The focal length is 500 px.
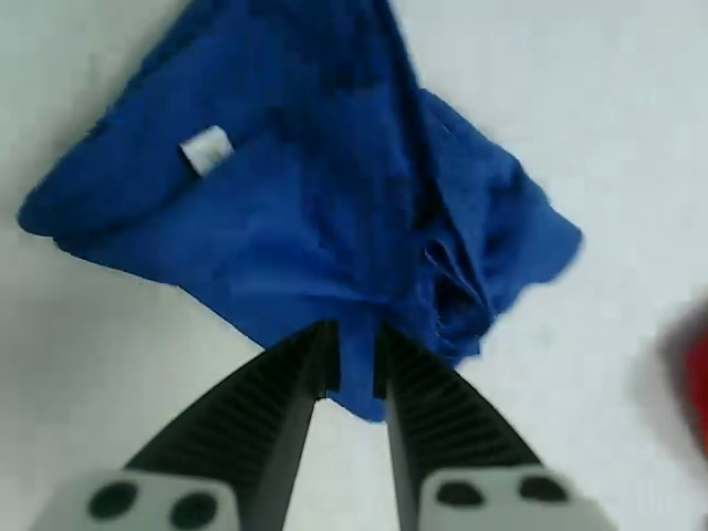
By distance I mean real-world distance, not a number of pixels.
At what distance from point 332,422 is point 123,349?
0.094 m

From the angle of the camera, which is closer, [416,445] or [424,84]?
[416,445]

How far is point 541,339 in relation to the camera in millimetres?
220

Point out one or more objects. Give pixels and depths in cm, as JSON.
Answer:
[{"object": "small white tag", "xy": [207, 149], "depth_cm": 20.0}, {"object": "blue shirt", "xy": [300, 199], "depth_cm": 20.3}]

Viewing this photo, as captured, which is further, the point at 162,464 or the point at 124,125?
the point at 124,125

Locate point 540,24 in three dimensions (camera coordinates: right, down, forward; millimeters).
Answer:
(71, -98, 204)

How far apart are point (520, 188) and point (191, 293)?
14.1 cm

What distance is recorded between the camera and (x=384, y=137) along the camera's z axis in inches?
7.76

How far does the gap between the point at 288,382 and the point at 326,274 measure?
10.3 cm

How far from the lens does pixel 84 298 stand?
0.681 ft

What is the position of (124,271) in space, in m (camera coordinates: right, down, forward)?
(-0.100, 0.002, 0.206)

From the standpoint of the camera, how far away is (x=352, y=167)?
201mm

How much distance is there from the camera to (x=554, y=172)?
21.1 centimetres

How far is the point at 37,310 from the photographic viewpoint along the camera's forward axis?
8.15 inches

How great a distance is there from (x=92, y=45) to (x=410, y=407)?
190mm

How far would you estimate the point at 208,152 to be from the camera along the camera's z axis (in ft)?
0.655

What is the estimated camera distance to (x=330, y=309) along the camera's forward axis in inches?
8.26

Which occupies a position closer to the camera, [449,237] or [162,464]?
[162,464]
